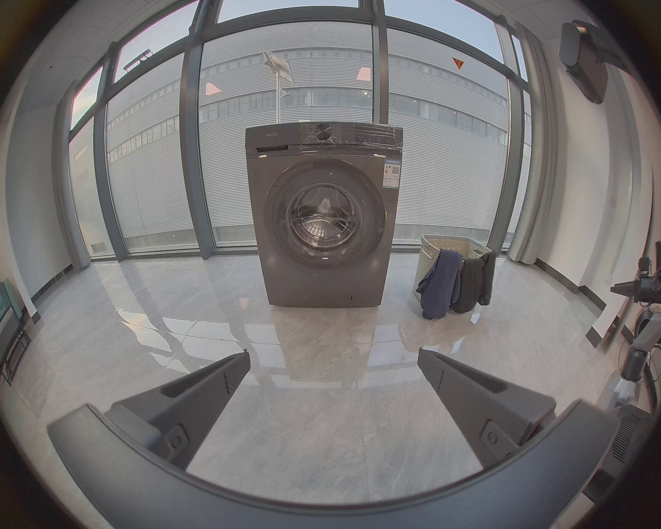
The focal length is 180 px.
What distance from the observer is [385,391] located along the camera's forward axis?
0.533 m

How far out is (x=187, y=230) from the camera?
1.417m

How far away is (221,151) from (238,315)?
1.290 m

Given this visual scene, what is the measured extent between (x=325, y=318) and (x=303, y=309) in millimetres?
135

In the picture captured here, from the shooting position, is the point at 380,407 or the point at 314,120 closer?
the point at 380,407

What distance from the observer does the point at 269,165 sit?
59.6 centimetres

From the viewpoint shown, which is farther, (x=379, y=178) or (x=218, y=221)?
(x=218, y=221)

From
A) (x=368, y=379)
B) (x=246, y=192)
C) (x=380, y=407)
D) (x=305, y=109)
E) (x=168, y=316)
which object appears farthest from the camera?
(x=246, y=192)

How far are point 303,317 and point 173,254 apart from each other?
1.613m

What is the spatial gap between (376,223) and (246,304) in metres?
0.799

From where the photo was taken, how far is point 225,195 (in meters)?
1.340

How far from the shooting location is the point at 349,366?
632 mm

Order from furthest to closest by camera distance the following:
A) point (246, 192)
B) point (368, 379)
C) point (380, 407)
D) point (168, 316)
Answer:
point (246, 192), point (168, 316), point (368, 379), point (380, 407)

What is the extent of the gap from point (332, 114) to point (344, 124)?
0.833 m

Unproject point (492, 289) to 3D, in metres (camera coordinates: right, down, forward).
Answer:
(1.204, 0.188, 1.035)

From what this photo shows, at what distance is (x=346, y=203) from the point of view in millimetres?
679

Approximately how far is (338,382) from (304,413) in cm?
16.2

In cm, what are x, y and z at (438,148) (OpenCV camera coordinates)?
(92.2, -98.4, 121.7)

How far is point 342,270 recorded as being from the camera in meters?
0.809

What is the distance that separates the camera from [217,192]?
132.1 cm

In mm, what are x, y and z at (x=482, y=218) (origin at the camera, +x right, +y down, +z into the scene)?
(1615, -488, 1516)

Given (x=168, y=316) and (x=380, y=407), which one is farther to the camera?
(x=168, y=316)

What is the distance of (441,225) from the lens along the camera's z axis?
1548 mm
